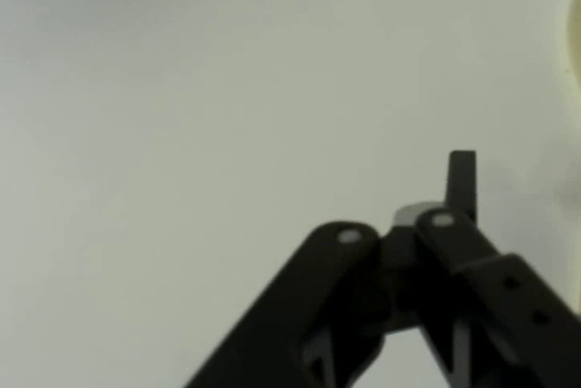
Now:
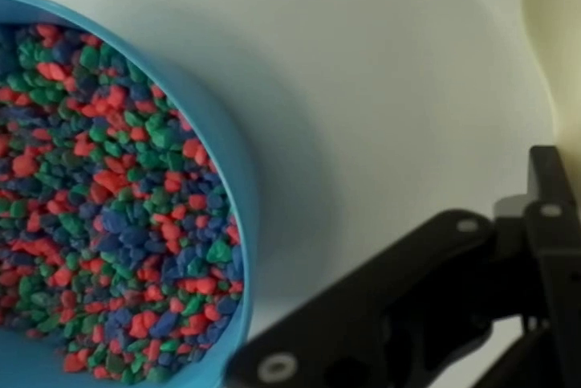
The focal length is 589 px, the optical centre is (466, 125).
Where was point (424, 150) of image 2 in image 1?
out of view
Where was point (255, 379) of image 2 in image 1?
on the gripper
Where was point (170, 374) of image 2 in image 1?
out of view
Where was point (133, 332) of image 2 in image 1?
out of view
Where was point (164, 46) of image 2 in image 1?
out of view
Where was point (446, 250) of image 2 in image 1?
on the gripper
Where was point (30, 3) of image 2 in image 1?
out of view
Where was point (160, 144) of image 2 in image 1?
out of view
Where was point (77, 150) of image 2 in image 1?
out of view
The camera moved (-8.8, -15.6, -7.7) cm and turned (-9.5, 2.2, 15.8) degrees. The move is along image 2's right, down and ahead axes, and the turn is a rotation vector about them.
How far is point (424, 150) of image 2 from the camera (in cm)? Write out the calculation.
In image 1: out of view, so can't triangulate
Depth ~ 24.6 cm
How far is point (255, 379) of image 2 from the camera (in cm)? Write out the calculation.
In image 1: it moves with the camera, so can't triangulate
Depth ~ 8.0 cm
